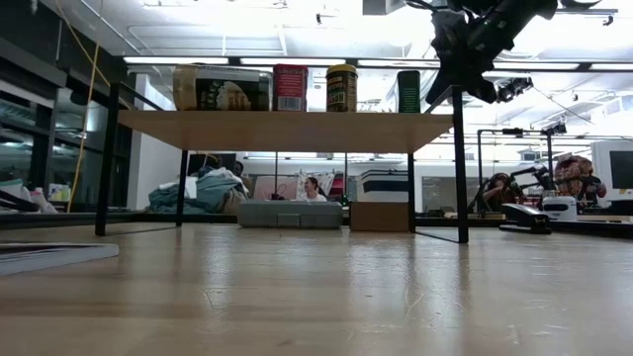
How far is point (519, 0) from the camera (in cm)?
46.3
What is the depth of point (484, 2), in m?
0.504
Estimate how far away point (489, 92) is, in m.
0.522
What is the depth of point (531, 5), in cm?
46.3
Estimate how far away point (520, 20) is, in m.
0.468
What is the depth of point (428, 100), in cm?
51.4
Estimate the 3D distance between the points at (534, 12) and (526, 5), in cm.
1.9
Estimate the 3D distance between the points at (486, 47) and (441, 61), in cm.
6.3
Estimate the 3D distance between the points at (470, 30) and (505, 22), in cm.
7.2
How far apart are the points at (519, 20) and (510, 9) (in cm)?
2.1
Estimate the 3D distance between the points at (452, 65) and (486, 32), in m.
0.061
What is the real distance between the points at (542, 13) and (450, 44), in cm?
13.0
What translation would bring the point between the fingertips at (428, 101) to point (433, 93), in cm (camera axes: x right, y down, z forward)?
0.4, -1.0, -1.0
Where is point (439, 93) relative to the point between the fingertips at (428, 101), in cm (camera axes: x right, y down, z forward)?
1.2, -0.9, -1.6
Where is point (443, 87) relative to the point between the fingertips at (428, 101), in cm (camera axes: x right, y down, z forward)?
1.5, -1.6, -2.2
